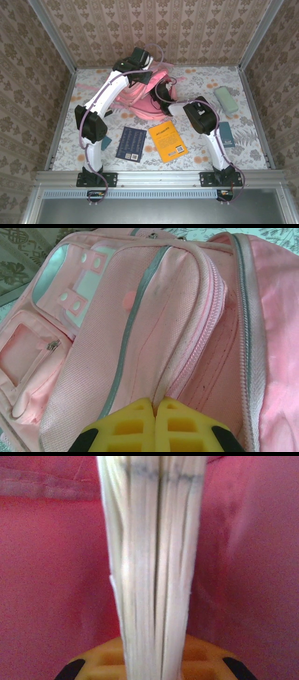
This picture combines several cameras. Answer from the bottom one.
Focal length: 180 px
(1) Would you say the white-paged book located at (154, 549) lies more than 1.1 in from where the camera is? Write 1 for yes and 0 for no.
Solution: 1
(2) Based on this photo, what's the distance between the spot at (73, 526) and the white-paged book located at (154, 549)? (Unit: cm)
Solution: The segment joining the spot at (73, 526) and the white-paged book located at (154, 549) has a length of 10.4 cm.
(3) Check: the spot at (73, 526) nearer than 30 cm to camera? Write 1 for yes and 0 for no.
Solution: 1
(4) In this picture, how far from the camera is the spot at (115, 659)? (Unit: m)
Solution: The estimated depth of the spot at (115, 659) from the camera is 0.070 m.
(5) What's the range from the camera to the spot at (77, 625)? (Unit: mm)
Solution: Relative to the camera, the spot at (77, 625) sits at a depth of 129 mm.
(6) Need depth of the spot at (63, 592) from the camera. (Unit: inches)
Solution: The spot at (63, 592) is at a depth of 5.0 in.
